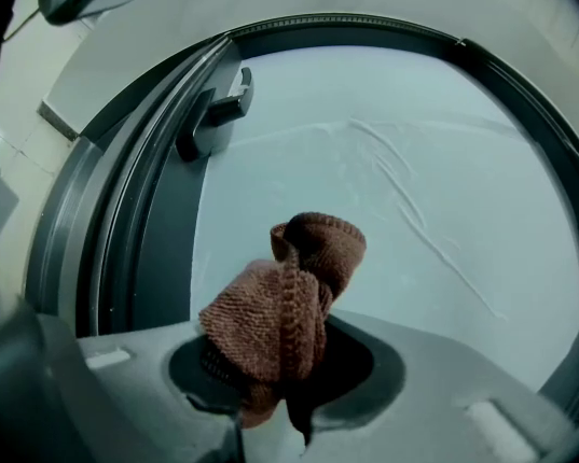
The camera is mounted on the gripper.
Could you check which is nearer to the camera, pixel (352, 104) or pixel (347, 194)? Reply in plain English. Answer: The closer one is pixel (347, 194).
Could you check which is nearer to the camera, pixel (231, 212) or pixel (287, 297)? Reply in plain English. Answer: The closer one is pixel (287, 297).
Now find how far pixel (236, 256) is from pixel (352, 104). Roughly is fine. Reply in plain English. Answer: My estimate is 24 centimetres.
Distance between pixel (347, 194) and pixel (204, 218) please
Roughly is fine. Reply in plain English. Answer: Looks like 14 centimetres.
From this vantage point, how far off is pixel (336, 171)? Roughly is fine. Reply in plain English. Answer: I'd estimate 15 centimetres.
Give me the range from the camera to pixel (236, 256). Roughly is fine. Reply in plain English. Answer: Looks like 13 centimetres.
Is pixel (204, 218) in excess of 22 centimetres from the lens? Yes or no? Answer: no
